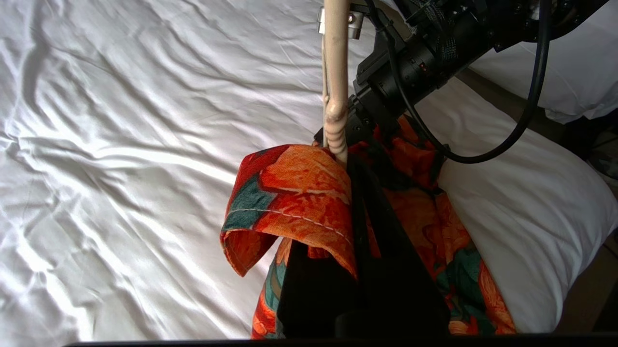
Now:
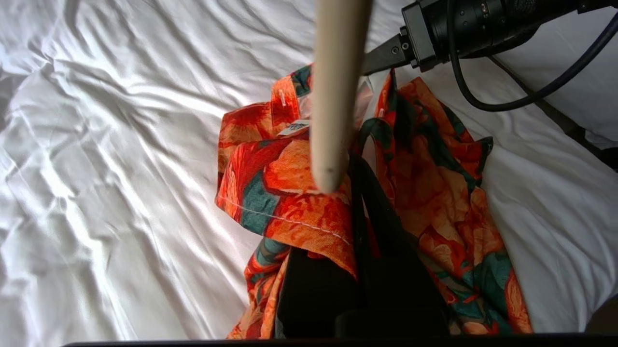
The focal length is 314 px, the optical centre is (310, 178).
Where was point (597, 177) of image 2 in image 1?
[548, 157]
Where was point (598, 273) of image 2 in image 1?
[566, 249]
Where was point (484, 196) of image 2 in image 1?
[446, 196]
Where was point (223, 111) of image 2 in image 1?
[188, 159]
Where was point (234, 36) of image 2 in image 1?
[189, 86]
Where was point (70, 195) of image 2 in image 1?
[49, 268]
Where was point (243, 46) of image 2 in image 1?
[198, 93]
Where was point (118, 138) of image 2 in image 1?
[89, 203]
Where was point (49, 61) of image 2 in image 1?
[14, 141]
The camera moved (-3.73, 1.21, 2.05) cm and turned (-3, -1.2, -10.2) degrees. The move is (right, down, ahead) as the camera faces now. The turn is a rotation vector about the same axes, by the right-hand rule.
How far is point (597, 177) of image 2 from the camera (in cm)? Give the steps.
Match in image 1: (548, 157)
Lens distortion: small
Corrected for the turn = (548, 157) rotated by (3, 1.2, 10.2) degrees = (560, 184)
Shift in x = 560 - 597 = -37 px
Pixels from centre = 560 - 310 = 250 px
Depth = (focal length · move right - pixels from centre · move ahead) / shift = (314 · (-3.73) - 250 · 2.05) / (-37) = (-1171.22 - 512.5) / (-37) = -1683.72 / (-37) = 45.5 cm
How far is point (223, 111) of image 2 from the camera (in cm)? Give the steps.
Match in image 1: (188, 159)
Lens distortion: small
Corrected for the turn = (188, 159) rotated by (3, 1.2, 10.2) degrees = (201, 122)
Shift in x = 201 - 223 = -22 px
Pixels from centre = 201 - 310 = -109 px
Depth = (focal length · move right - pixels from centre · move ahead) / shift = (314 · (-3.73) - (-109) · 2.05) / (-22) = (-1171.22 - (-223.45)) / (-22) = -947.77 / (-22) = 43.1 cm
